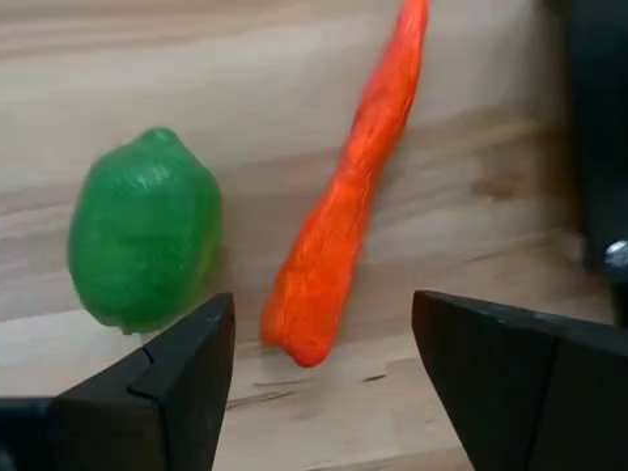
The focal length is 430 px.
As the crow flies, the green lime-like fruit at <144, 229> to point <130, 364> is 0.07 m.
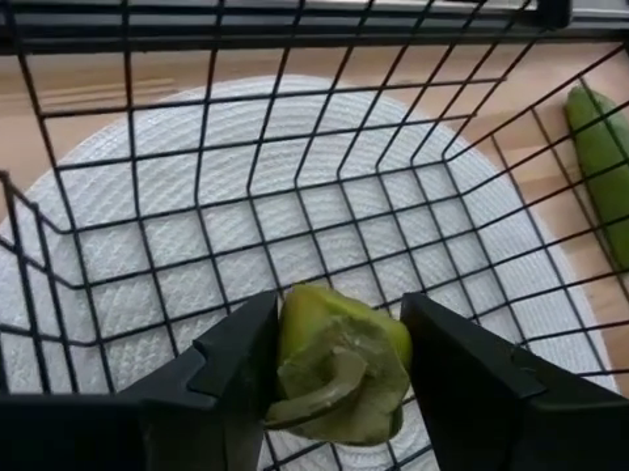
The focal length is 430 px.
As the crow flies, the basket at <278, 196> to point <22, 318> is 0.13 m.
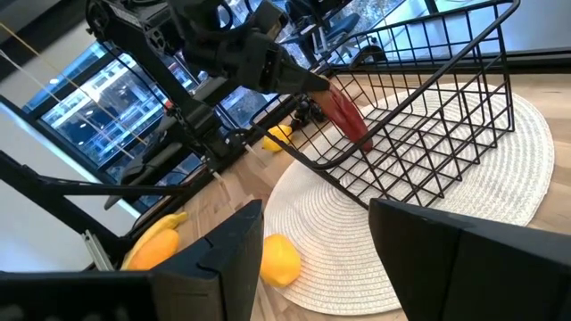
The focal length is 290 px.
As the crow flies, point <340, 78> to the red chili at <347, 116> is 0.38 m.
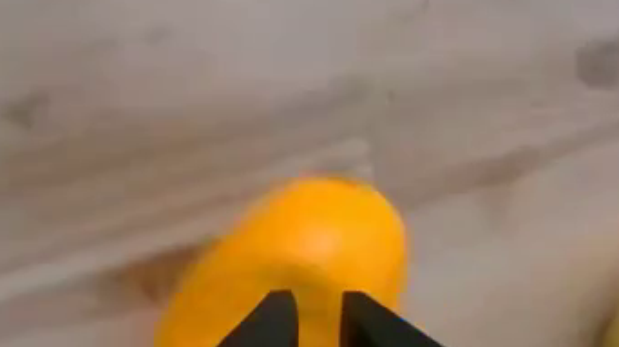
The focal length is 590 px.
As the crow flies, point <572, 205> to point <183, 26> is 0.17 m.
